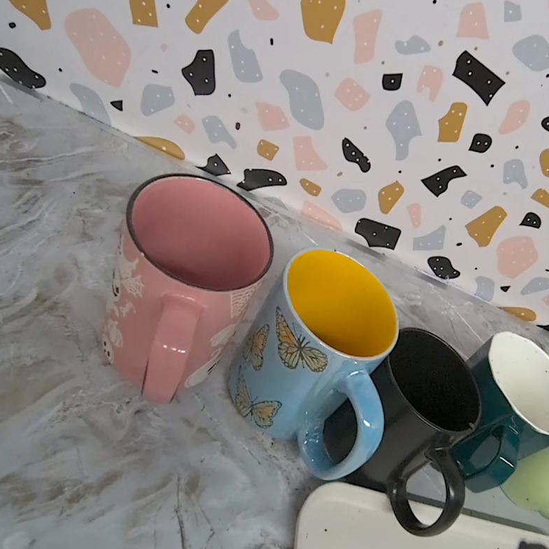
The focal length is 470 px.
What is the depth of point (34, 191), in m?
0.38
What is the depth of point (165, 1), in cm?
41.2
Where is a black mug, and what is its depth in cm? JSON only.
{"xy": [423, 379], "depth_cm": 37.3}
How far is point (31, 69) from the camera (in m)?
0.46
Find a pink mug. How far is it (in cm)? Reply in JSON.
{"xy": [194, 253], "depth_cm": 32.7}
